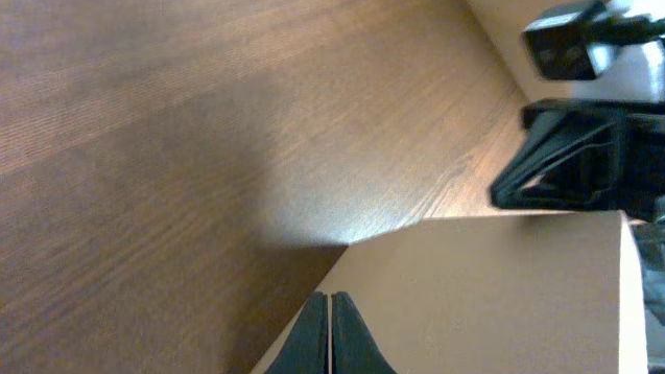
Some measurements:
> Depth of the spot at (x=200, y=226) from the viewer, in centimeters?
around 28.6cm
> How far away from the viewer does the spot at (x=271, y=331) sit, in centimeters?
around 29.2cm
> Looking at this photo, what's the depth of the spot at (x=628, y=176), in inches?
around 8.4in
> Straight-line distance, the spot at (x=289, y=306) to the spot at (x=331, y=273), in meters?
around 0.049m
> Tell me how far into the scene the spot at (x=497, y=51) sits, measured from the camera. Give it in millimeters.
around 790mm
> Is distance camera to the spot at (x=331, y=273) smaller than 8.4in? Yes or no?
no
